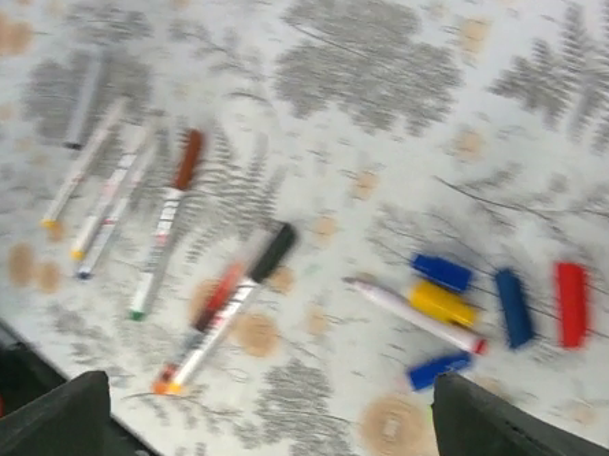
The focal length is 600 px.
### If I exchange the positions of the black cap at (282, 241) and the small blue cap at (450, 275), which way does the black cap at (282, 241) travel in this photo, right or left?
right

### During a right-to-left gripper sweep in the camera's view, is the small blue cap at (450, 275) reached after or before the gripper's present spot?
before

